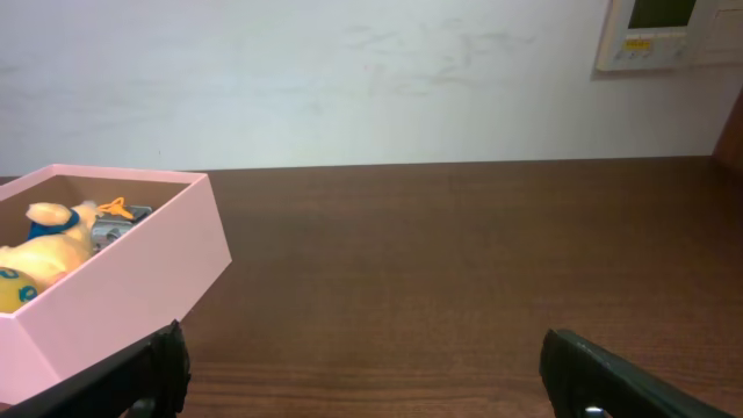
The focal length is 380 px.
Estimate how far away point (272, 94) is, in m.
0.57
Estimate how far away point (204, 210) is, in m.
0.35
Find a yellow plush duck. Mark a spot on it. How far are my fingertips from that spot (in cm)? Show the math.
Where the fingertips would meet: at (367, 345), depth ≈ 9.5 cm
Yellow plush duck: at (55, 251), depth ≈ 33.1 cm
Ahead = object depth - fingertip depth = 33.1 - 9.5 = 23.6 cm
Right of the fingertips ≈ -27.7 cm
Down from the fingertips ≈ 0.4 cm
Straight-line distance = sqrt(ahead^2 + right^2 + down^2) = sqrt(23.6^2 + (-27.7)^2 + 0.4^2) = 36.4 cm
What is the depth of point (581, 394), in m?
0.08
